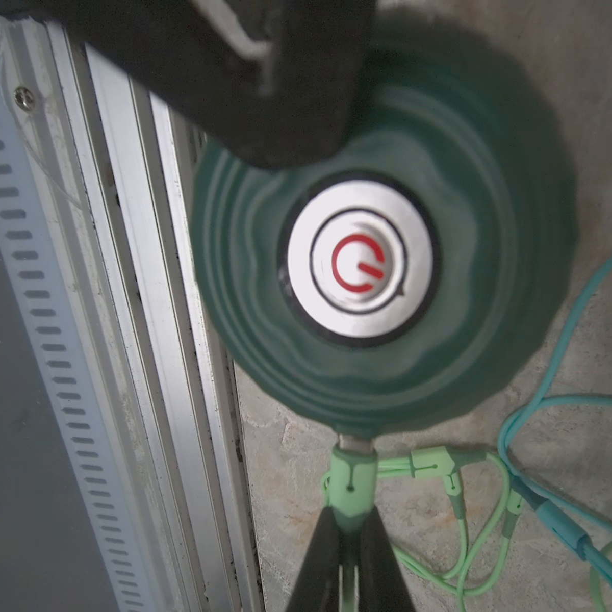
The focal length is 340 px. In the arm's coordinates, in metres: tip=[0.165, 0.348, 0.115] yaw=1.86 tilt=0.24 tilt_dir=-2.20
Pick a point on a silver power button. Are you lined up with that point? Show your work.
Silver power button: at (357, 265)
Going straight down, the gripper lands at: (375, 371)
Offset right in the image ≈ 0.004 m
Offset up in the image ≈ 0.067 m
Image right, in the arm's axes = (cos(yaw), sin(yaw)) = (cos(1.86), sin(1.86)) = (-0.285, 0.958)
Image up, in the arm's axes = (-sin(yaw), cos(yaw)) = (-0.958, -0.285)
Move = offset right × image right + offset up × image up = 0.004 × (-0.285, 0.958) + 0.067 × (-0.958, -0.285) = (-0.065, -0.015) m
Goal = tip + move = (0.165, 0.348) + (-0.065, -0.015) = (0.100, 0.333) m
Distance to move = √((-0.065)² + (-0.015)²) = 0.067 m
Lined up (within 0.02 m)? 0.067 ≥ 0.02, so no
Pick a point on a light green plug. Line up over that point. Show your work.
Light green plug: at (352, 476)
Going straight down, the gripper lands at: (375, 371)
Offset right in the image ≈ 0.003 m
Offset up in the image ≈ 0.020 m (measured parallel to the ground, though from here the point appears below the landing spot)
Image right, in the arm's axes = (cos(yaw), sin(yaw)) = (cos(1.86), sin(1.86)) = (-0.285, 0.958)
Image up, in the arm's axes = (-sin(yaw), cos(yaw)) = (-0.958, -0.285)
Move = offset right × image right + offset up × image up = 0.003 × (-0.285, 0.958) + 0.020 × (-0.958, -0.285) = (-0.020, -0.003) m
Goal = tip + move = (0.165, 0.348) + (-0.020, -0.003) = (0.145, 0.345) m
Distance to move = √((-0.020)² + (-0.003)²) = 0.02022 m
Lined up before moving (within 0.02 m)? 0.02022 ≥ 0.02, so no
